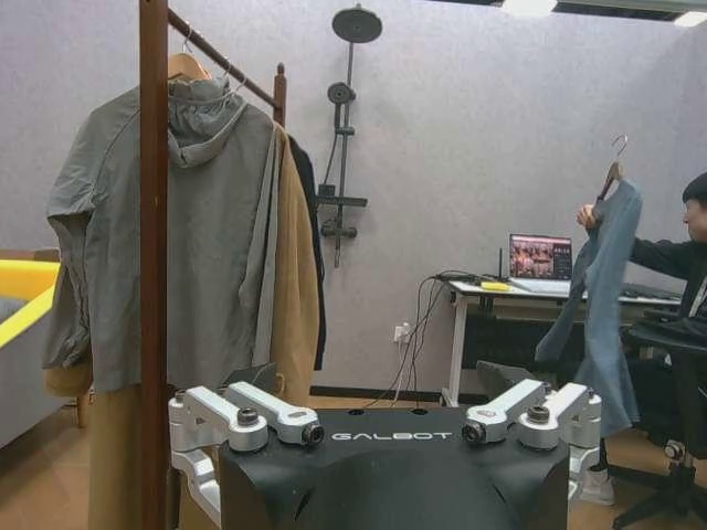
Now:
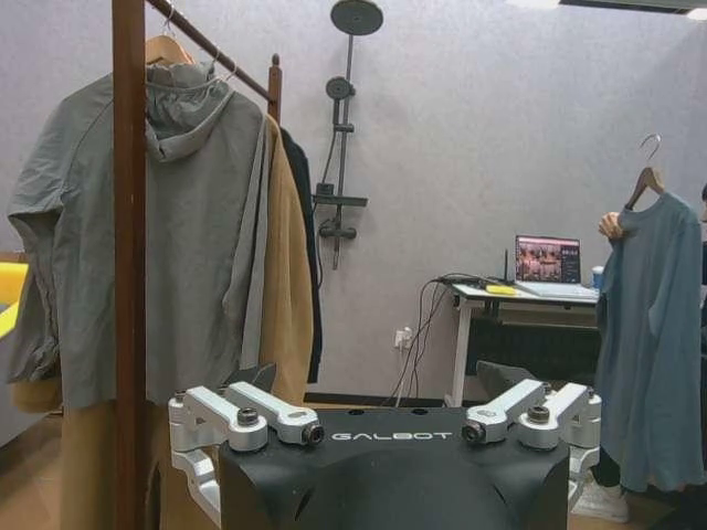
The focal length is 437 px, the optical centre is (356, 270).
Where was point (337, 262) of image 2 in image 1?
[338, 260]
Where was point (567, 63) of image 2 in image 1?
[559, 68]
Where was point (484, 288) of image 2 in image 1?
[479, 285]
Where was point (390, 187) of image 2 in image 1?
[389, 188]
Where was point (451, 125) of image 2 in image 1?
[448, 128]
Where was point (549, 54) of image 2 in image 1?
[542, 60]
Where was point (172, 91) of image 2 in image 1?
[192, 103]
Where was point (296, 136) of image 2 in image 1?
[301, 141]
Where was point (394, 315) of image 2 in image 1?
[393, 310]
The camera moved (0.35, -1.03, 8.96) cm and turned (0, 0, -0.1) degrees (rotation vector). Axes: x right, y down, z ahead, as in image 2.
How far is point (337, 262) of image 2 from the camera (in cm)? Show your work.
In image 1: (338, 260)
Lens distortion: small
With the camera's turn undone = (338, 260) rotated by (0, 0, 0.1) degrees = (338, 260)
Disparity in y = 260 − 262 = -2 px, too small to triangulate
Depth by eye ≈ 225.8 cm
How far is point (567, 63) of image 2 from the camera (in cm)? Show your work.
In image 1: (559, 68)
Lens distortion: small
With the camera's turn undone = (559, 68) rotated by (0, 0, 0.1) degrees = (559, 68)
Disparity in x = 559 − 567 = -8 px, too small to triangulate
Depth by eye ≈ 223.9 cm
